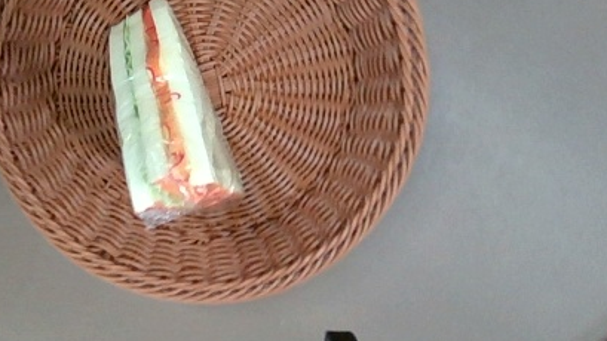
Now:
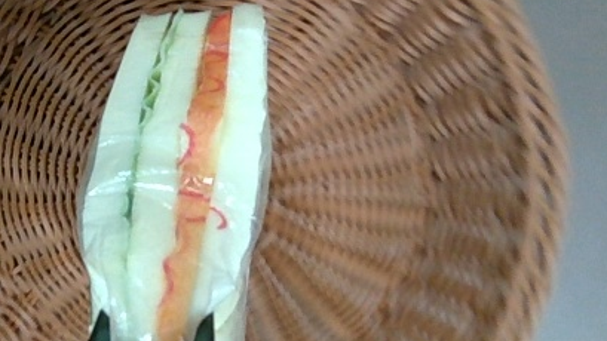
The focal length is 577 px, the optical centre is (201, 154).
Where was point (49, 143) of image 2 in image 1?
[98, 97]
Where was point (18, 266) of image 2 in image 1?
[108, 182]
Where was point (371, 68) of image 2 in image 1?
out of view
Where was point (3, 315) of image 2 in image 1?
[110, 215]
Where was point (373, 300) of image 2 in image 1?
[335, 121]
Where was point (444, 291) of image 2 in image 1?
[373, 97]
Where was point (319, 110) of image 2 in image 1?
[259, 13]
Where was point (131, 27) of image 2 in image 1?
[123, 4]
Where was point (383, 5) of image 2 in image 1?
out of view
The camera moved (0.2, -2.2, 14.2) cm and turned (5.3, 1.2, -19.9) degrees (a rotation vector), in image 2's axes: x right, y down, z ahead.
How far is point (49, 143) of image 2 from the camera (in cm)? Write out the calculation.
Match in image 1: (98, 97)
Lens distortion: small
With the camera's turn undone = (98, 97) rotated by (-5.3, -1.2, 19.9) degrees = (103, 116)
Parallax in x = 103 − 49 = 54 px
Pixels from centre = 103 − 201 = -98 px
Depth = (focal length × move right − pixels from centre × move ahead) / parallax = (577 × 0.2 − (-98) × 14.2) / 54 = (115.4 − (-1391.6)) / 54 = 1507 / 54 = 27.9 cm
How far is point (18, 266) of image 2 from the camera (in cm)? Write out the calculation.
Match in image 1: (108, 182)
Lens distortion: small
With the camera's turn undone = (108, 182) rotated by (-5.3, -1.2, 19.9) degrees = (82, 199)
Parallax in y = 199 − 266 = -67 px
Pixels from centre = 199 − 154 = 45 px
Depth = (focal length × move down − pixels from centre × move ahead) / parallax = (577 × (-2.2) − 45 × 14.2) / (-67) = (-1269.4 − 639) / (-67) = -1908.4 / (-67) = 28.5 cm
